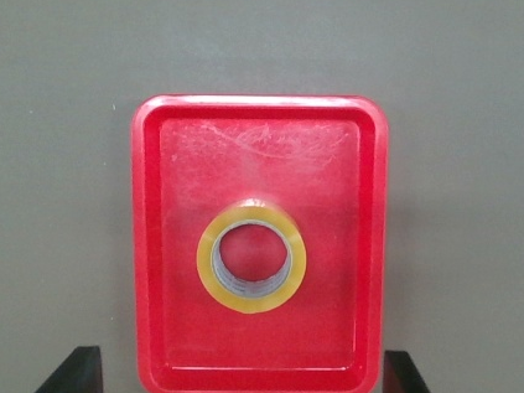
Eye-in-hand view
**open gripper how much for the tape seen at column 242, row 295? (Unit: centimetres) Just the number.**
11.2

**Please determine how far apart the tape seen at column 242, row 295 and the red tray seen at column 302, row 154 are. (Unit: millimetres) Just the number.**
163

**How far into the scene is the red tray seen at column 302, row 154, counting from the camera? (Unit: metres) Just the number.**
0.523

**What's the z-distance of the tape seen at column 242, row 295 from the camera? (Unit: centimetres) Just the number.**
49.5

